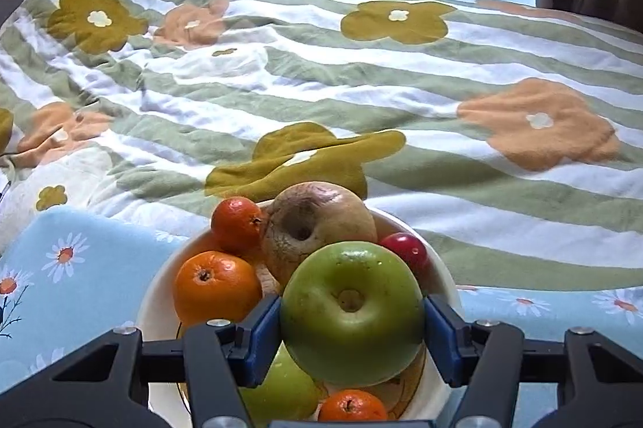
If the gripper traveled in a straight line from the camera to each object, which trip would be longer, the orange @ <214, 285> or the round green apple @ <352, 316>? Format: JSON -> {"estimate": "the orange"}
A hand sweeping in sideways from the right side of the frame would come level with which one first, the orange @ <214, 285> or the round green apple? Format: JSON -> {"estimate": "the round green apple"}
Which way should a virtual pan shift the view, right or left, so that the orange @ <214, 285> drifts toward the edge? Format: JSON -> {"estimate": "right"}
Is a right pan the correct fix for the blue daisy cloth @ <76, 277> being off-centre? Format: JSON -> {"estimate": "no"}
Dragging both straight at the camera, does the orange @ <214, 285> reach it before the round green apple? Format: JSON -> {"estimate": "no"}
